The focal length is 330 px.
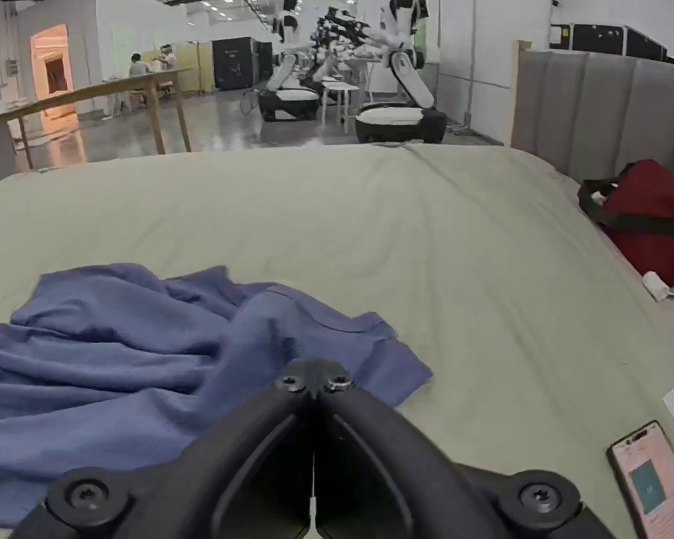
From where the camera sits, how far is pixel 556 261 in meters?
0.441

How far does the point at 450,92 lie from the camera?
10.230 feet

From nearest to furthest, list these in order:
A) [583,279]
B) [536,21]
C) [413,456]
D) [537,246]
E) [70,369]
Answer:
[413,456]
[70,369]
[583,279]
[537,246]
[536,21]

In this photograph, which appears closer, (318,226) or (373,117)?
(318,226)

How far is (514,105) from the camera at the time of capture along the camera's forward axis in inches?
35.94

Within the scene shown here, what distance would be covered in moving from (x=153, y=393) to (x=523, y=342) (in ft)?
1.213

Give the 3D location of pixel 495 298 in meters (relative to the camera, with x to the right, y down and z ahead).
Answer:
(0.198, 0.040, 0.384)

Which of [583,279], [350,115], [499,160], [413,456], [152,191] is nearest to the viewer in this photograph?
[413,456]

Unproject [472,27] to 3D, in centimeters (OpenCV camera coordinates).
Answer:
(137.1, -226.8, 241.9)

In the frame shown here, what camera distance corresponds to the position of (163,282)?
0.380 metres

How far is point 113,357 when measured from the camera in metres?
0.275

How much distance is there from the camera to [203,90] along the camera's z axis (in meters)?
6.411

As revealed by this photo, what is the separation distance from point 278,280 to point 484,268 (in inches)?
11.04

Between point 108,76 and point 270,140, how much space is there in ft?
16.794

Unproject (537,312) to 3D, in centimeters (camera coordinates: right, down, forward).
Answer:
(24.6, 5.9, 35.9)

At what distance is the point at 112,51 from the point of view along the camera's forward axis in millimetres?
4638

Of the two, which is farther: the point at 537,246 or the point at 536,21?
the point at 536,21

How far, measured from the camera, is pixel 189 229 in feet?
1.715

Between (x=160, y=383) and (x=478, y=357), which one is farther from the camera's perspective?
(x=478, y=357)

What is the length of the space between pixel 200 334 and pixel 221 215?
313 mm

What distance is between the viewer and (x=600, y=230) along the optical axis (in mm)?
509

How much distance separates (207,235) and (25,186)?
90.6 cm

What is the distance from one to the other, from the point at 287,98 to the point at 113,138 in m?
2.709
